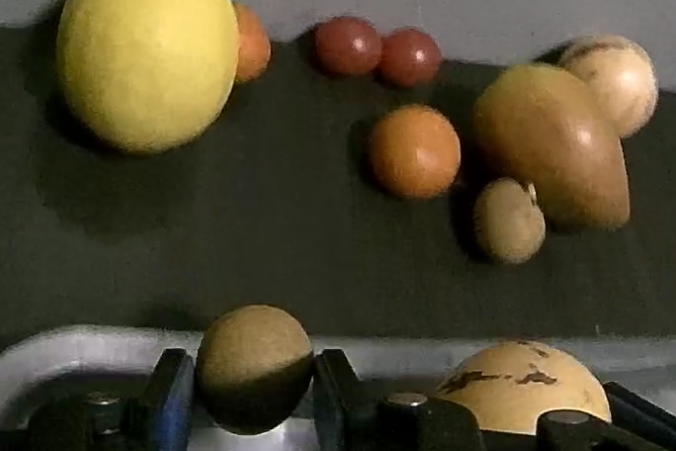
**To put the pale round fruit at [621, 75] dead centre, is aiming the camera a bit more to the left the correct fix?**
No

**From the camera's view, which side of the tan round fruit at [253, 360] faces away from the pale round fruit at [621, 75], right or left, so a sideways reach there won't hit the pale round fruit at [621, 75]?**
Left

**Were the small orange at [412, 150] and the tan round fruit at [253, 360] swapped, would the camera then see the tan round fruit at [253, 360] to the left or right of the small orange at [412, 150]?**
Right

